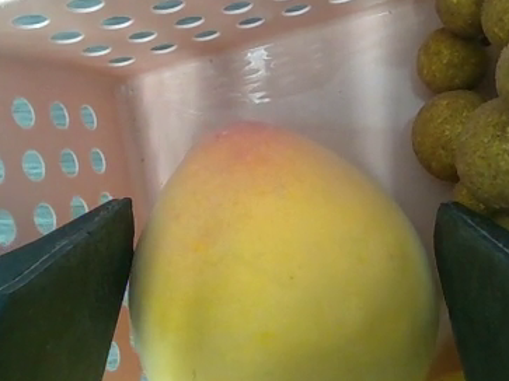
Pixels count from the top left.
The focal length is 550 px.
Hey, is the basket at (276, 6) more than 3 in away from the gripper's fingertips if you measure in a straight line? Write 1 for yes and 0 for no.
0
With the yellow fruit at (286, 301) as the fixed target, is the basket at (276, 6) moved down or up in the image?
Down.
